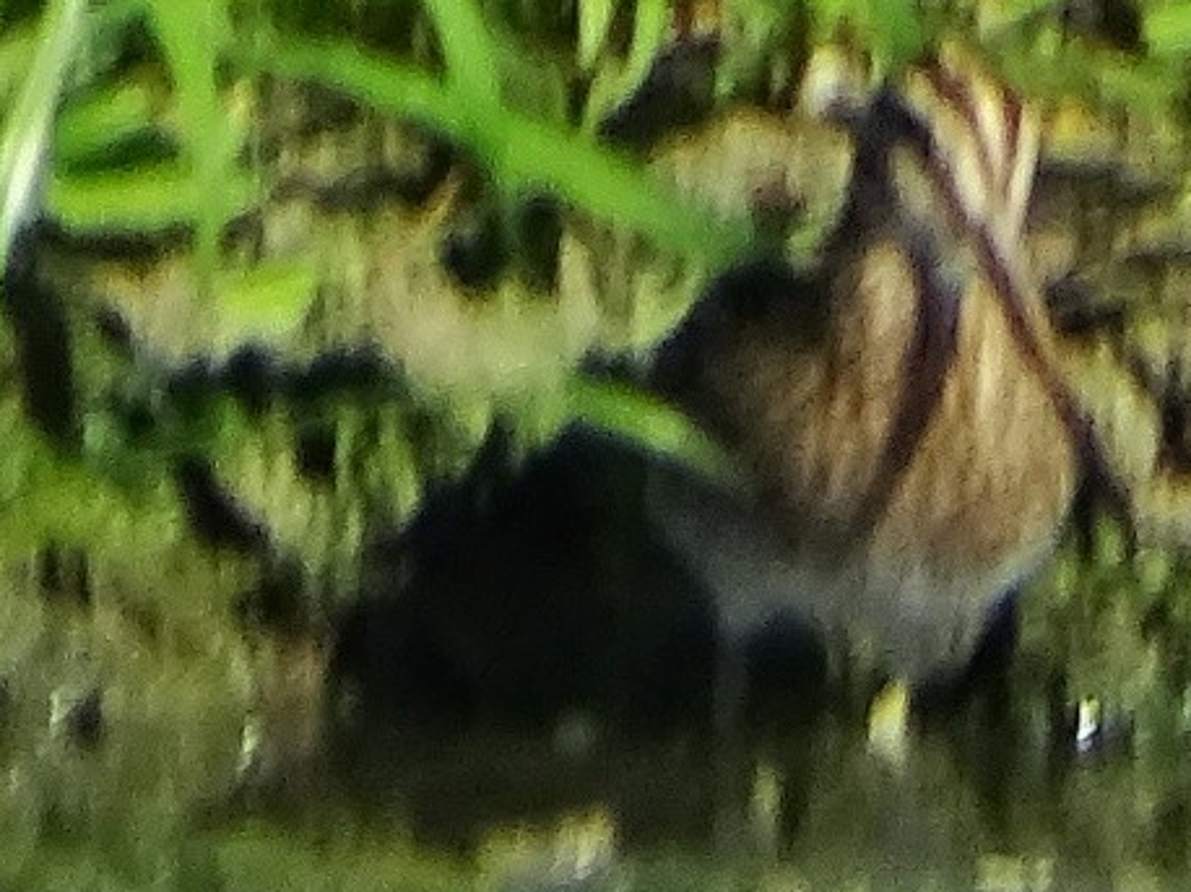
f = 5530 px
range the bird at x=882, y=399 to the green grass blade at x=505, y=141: 10 cm
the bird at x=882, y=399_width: 9 cm
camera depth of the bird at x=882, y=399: 112 cm
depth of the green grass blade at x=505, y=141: 107 cm
